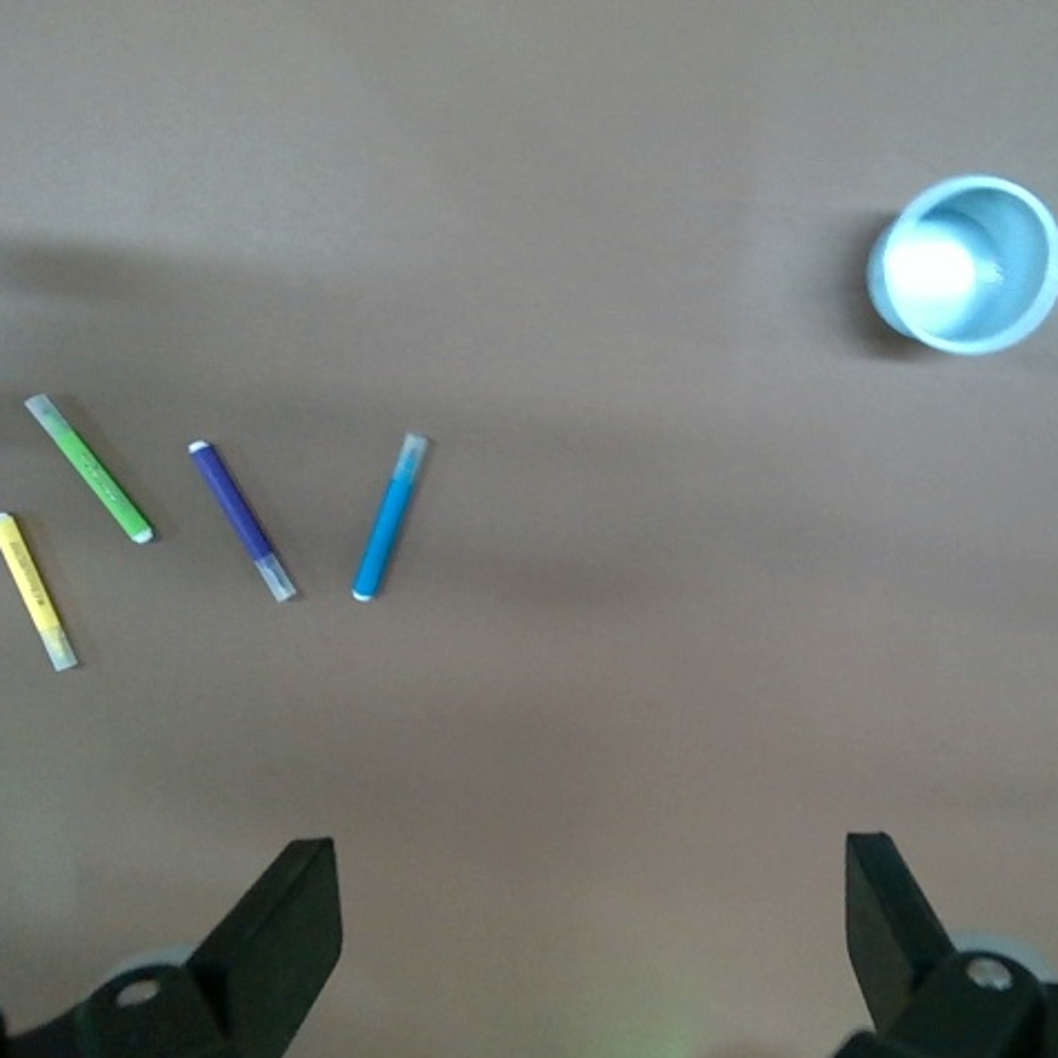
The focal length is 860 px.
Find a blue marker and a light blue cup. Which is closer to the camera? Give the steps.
Blue marker: pixel (387, 518), depth: about 62.1 cm
Light blue cup: pixel (967, 263), depth: about 53.3 cm
Compare the depths: 53.3 < 62.1
Answer: light blue cup
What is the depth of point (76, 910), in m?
0.761
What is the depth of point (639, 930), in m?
0.680
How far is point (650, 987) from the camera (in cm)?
69.1
